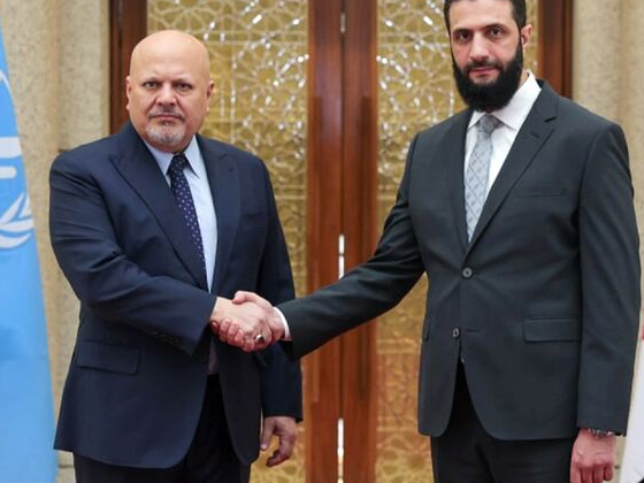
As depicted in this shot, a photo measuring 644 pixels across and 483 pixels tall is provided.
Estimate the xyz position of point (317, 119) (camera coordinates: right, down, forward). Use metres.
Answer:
(-0.02, -0.52, 4.71)

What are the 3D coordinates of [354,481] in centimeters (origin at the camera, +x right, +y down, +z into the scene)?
(14, 103, 478)

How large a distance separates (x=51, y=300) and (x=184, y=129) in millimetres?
1947

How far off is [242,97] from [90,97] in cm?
63

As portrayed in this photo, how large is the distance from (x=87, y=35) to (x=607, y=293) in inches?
113

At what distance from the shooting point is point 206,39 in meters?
4.72

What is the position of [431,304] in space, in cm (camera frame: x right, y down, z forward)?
(26, 15, 261)

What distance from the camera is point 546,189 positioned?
247 cm

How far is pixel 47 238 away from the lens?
4.42 meters

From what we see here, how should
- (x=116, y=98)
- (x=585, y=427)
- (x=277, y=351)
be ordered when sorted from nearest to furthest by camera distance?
(x=585, y=427) → (x=277, y=351) → (x=116, y=98)

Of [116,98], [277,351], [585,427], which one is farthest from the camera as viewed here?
[116,98]

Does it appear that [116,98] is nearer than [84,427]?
No

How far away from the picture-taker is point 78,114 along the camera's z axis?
459 centimetres

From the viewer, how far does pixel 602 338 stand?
240 cm

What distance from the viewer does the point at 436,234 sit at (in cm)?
260

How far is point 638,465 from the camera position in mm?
3021

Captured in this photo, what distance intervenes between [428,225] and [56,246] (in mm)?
902

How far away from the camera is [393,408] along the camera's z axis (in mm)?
4772

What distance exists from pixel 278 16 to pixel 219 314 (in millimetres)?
2375

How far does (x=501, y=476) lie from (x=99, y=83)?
274 cm

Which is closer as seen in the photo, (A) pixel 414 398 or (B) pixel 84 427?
(B) pixel 84 427

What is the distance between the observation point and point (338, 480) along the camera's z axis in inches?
189

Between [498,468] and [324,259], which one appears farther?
[324,259]
